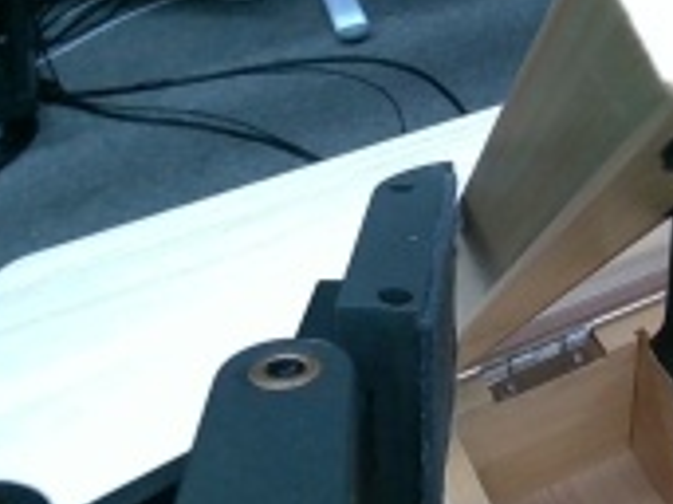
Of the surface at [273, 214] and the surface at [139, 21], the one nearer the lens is the surface at [273, 214].
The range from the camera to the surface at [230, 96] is 1.8 metres.
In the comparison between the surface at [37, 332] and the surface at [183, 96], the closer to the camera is the surface at [37, 332].
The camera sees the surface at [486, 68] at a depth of 1.7 metres.
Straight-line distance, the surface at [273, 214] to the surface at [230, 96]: 1.4 metres.
